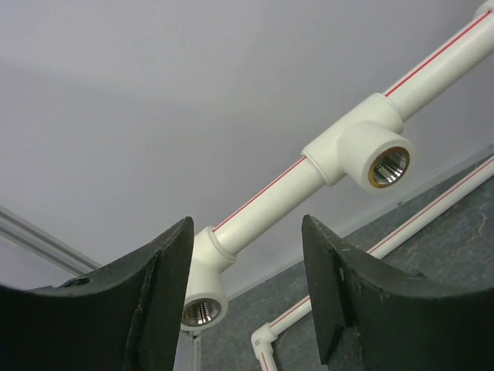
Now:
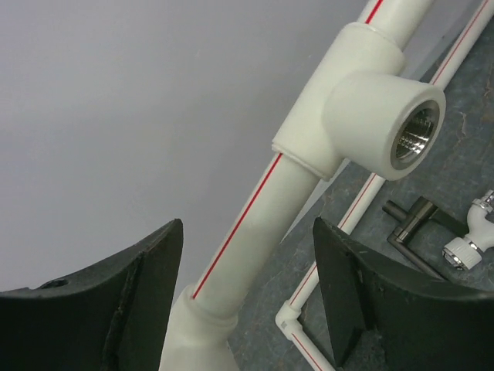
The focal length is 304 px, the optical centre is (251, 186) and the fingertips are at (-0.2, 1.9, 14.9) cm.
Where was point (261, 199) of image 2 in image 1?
[281, 184]
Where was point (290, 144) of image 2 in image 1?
[313, 152]
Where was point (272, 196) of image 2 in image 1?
[289, 184]
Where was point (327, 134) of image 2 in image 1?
[337, 152]
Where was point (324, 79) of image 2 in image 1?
[347, 119]
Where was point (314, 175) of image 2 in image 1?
[322, 177]
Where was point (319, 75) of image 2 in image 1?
[345, 115]
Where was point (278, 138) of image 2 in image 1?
[307, 147]
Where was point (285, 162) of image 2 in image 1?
[306, 162]
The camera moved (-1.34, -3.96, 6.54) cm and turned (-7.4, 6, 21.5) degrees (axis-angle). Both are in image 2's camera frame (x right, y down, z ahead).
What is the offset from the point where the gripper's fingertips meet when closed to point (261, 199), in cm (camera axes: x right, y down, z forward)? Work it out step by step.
In image 1: (281, 184)
Lens distortion: small
With the camera's turn undone = (281, 184) rotated by (7.4, -6, -21.5) degrees = (240, 140)
Disparity in y = 140 - 199 = -59 px
Pixels from centre = 140 - 186 = -46 px
Depth = (focal length * move down - pixels from centre * move ahead) / disparity = (304 * (-3.96) - (-46) * 6.54) / (-59) = (-1203.84 - (-300.84)) / (-59) = -903 / (-59) = 15.3 cm
Right of the camera = (x - centre x) * depth / focal length = (261 - 251) * 15.3 / 304 = 0.5 cm
Down from the camera = (y - centre y) * depth / focal length = (199 - 186) * 15.3 / 304 = 0.7 cm
Offset = (right, down, depth) - fingertips = (0.5, 0.7, 15.3) - (-0.2, 1.9, 14.9) = (0.7, -1.2, 0.4) cm
Between the fingers? maybe
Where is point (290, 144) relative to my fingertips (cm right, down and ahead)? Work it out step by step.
In image 1: (313, 152)
Lens distortion: small
With the camera's turn undone = (313, 152) rotated by (7.4, -6, -21.5) degrees = (258, 98)
Disparity in y = 98 - 144 = -46 px
Pixels from centre = 98 - 186 = -88 px
Depth = (focal length * move down - pixels from centre * move ahead) / disparity = (304 * (-3.96) - (-88) * 6.54) / (-46) = (-1203.84 - (-575.52)) / (-46) = -628.32 / (-46) = 13.7 cm
Right of the camera = (x - centre x) * depth / focal length = (290 - 251) * 13.7 / 304 = 1.8 cm
Down from the camera = (y - centre y) * depth / focal length = (144 - 186) * 13.7 / 304 = -1.9 cm
Offset = (right, down, depth) - fingertips = (1.8, -1.9, 13.7) - (-0.2, 1.9, 14.9) = (2.0, -3.8, -1.2) cm
Between the fingers? no
